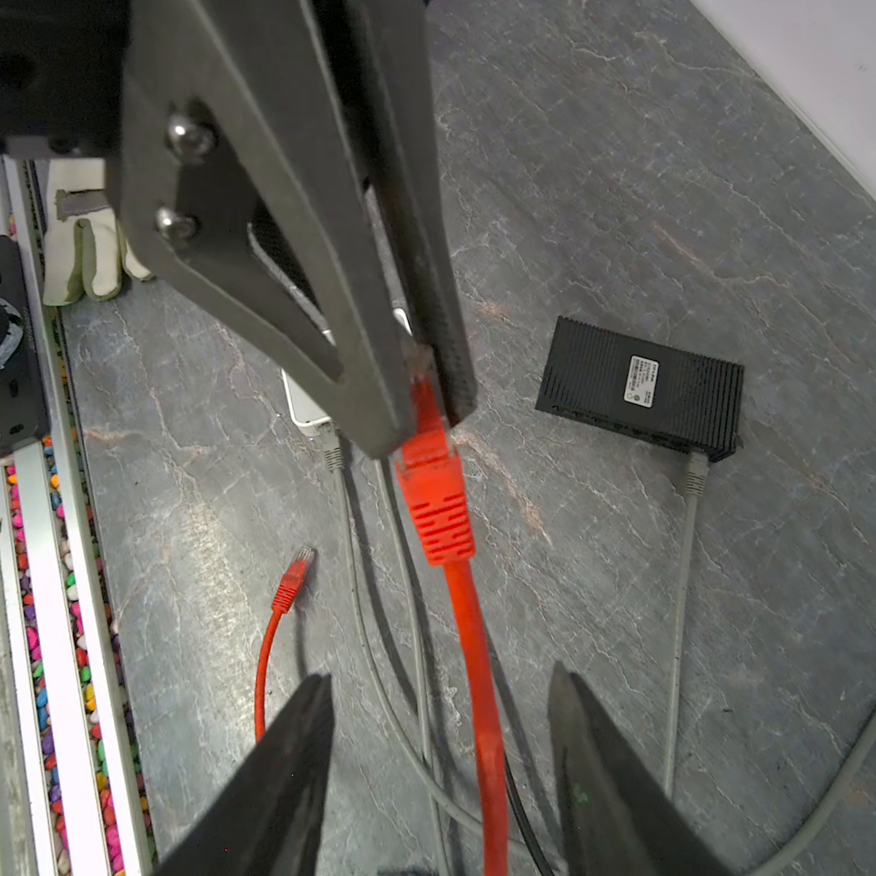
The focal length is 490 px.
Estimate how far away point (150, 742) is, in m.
0.317
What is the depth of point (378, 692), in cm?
31.4
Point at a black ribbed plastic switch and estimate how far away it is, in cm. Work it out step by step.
Pixel: (625, 385)
Endpoints: (546, 364), (738, 416)
Size in pixels = √((738 − 546)² + (416 − 364)²) = 199 px
True size ≈ 13.9 cm
Distance from the camera = focal length × true size / size in pixels = 490 × 13.9 / 199 = 34.2 cm
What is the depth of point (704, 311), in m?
0.411
